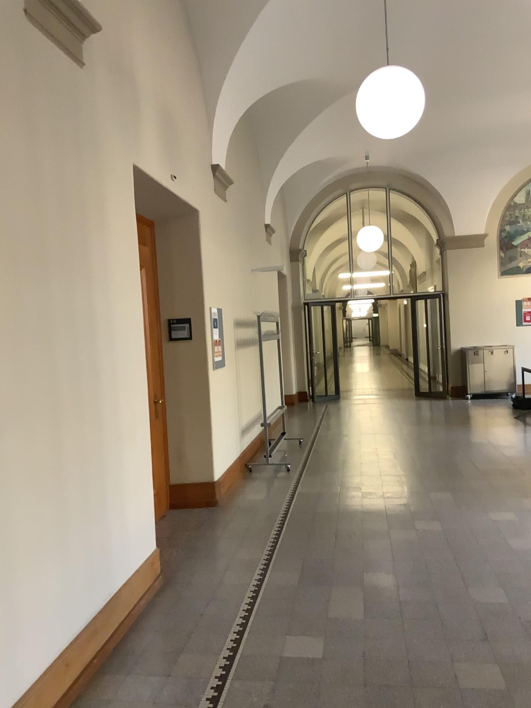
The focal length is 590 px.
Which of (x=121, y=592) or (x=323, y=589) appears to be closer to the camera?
(x=121, y=592)

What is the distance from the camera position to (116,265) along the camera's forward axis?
11.1ft

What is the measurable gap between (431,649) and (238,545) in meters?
1.80

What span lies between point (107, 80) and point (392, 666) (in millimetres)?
3434

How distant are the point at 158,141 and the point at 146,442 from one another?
2.17 metres

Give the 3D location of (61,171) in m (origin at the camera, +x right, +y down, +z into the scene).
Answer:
(-0.96, -0.82, 2.77)

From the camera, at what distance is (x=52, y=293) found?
8.64 feet

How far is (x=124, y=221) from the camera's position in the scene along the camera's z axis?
3529mm

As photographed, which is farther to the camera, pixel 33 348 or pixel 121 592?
pixel 121 592

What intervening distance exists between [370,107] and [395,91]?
0.64 ft

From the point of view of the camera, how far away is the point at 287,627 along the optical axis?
309 cm

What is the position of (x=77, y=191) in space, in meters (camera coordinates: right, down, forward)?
(-0.93, -0.78, 2.94)

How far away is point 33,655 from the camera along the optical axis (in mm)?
2387

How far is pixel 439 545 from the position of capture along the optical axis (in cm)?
408

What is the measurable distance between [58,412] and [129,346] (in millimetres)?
921

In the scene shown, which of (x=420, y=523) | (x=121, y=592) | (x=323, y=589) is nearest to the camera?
(x=121, y=592)

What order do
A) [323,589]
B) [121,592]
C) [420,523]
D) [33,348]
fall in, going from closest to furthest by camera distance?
[33,348] < [121,592] < [323,589] < [420,523]

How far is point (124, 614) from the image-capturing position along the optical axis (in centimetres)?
317

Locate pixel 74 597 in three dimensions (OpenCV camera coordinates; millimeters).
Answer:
(-873, 1156, 2713)

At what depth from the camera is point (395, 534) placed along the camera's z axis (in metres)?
4.33

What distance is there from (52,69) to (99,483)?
2.02 metres

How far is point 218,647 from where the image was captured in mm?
2932
